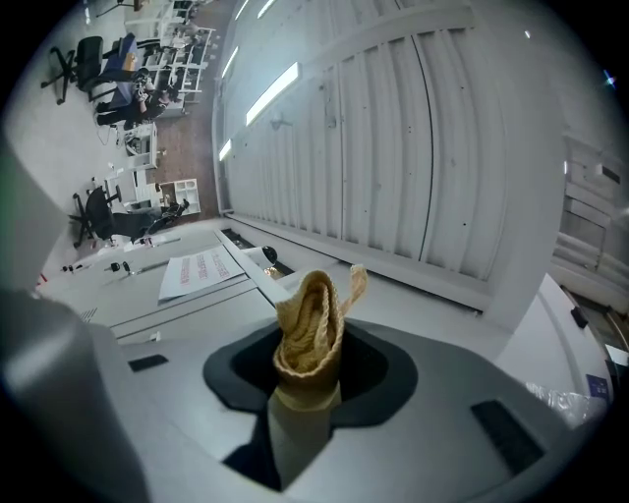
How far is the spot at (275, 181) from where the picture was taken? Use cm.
approx. 209.4 centimetres
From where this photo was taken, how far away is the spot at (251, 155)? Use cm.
approx. 254.3 centimetres
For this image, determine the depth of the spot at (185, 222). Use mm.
approx. 3777 millimetres
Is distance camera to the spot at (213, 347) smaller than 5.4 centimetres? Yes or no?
no
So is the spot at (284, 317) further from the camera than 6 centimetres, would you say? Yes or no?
yes
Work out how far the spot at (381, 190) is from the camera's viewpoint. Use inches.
approx. 41.1 inches
